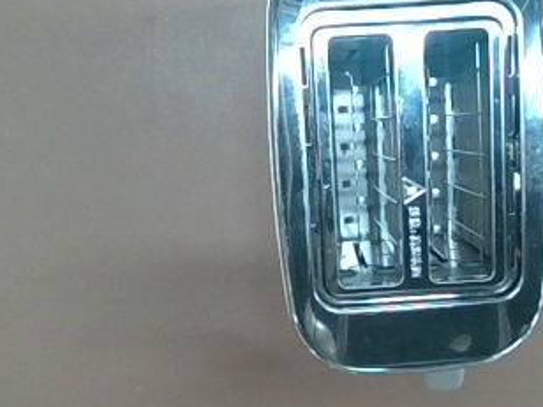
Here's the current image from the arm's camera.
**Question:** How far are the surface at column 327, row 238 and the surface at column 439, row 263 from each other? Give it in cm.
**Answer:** Roughly 7.0 centimetres.

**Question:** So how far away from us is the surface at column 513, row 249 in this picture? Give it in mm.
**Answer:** About 382 millimetres.

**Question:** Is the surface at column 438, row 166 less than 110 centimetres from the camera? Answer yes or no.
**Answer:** Yes.

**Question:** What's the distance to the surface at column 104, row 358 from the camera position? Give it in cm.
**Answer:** I'd say 58.8 centimetres.

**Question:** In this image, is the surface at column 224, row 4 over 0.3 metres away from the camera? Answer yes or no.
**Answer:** Yes.

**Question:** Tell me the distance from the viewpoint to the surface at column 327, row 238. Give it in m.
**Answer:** Approximately 0.383 metres.

